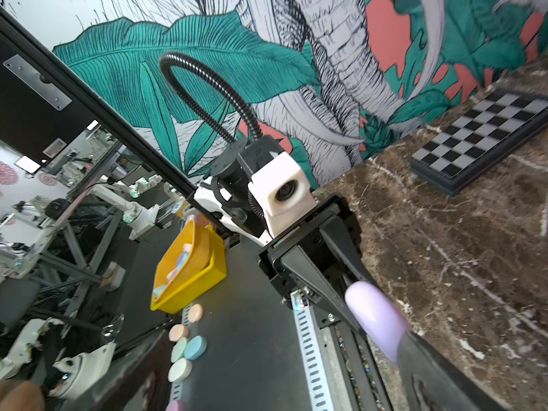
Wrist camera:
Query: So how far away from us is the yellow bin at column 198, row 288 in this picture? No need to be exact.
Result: roughly 693mm
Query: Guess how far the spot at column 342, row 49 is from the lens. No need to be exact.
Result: roughly 534mm
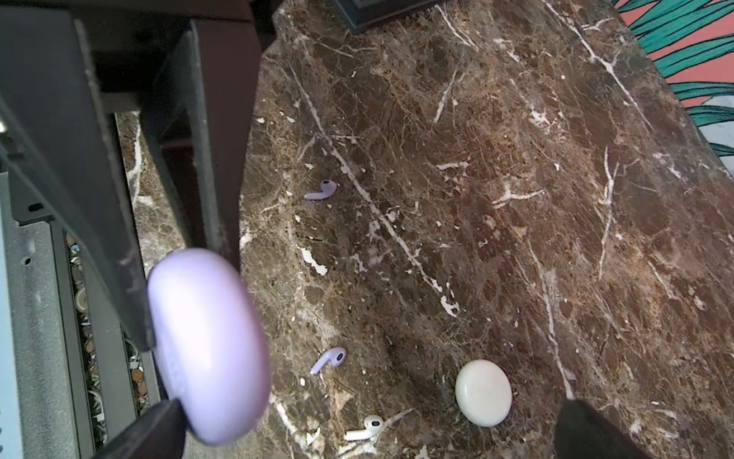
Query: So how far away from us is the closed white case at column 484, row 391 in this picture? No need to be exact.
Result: roughly 333mm
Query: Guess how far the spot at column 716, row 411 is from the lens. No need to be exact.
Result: roughly 395mm
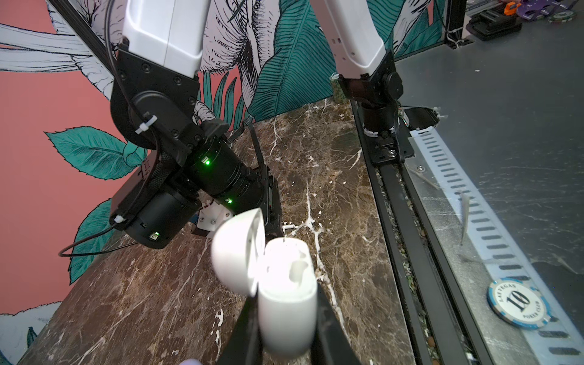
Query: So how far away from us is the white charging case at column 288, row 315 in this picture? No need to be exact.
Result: roughly 61mm
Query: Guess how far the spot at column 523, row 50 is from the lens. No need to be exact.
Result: roughly 432mm
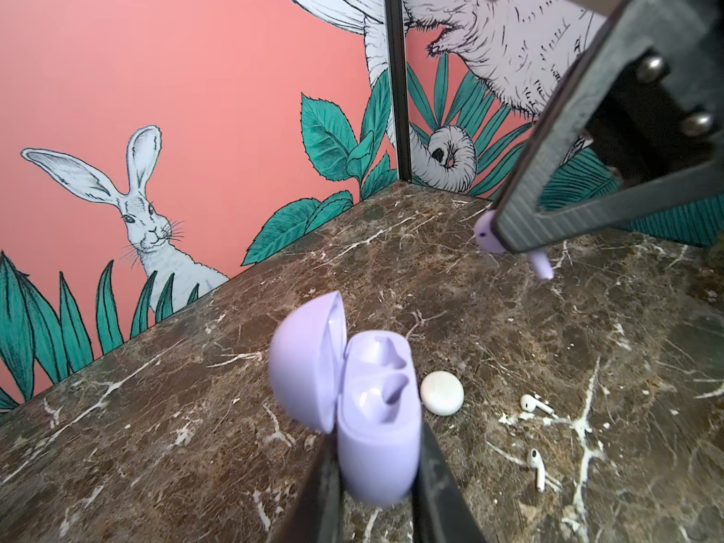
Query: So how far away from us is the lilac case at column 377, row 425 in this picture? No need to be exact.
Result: roughly 70mm
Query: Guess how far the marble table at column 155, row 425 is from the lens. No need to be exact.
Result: roughly 418mm
